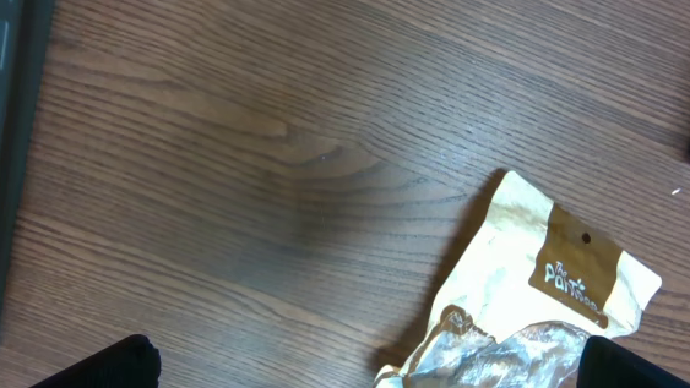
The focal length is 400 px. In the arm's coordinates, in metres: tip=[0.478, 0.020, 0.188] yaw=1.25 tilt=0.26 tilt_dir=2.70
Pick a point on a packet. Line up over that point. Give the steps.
Packet: pixel (545, 288)
Spot straight below the gripper: (351, 212)
Offset right in the picture: about 0.130 m
Offset up in the picture: about -0.045 m
Picture right, in the arm's axes = (cos(yaw), sin(yaw)) = (cos(1.25), sin(1.25)) = (0.315, 0.949)
Picture up, in the arm's axes = (-sin(yaw), cos(yaw)) = (-0.949, 0.315)
Move = offset right * picture right + offset up * picture up = 0.130 * (0.315, 0.949) + (-0.045) * (-0.949, 0.315) = (0.084, 0.109) m
Goal = tip + move = (0.478, 0.020) + (0.084, 0.109) = (0.562, 0.129) m
Length of the move = sqrt(0.084^2 + 0.109^2) = 0.138 m
Lined up already (within 0.02 m)? 0.138 >= 0.02, so no
